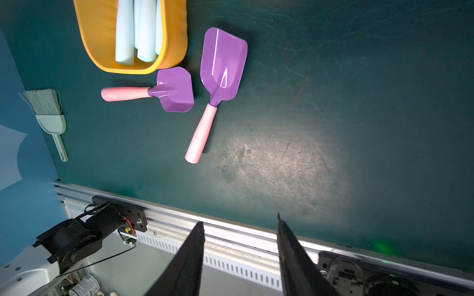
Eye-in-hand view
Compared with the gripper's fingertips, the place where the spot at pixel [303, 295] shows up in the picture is lower.
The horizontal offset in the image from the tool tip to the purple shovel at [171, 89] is 4.5 inches left.
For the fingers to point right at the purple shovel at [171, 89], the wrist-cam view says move up.
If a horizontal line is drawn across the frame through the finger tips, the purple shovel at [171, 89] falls above it.
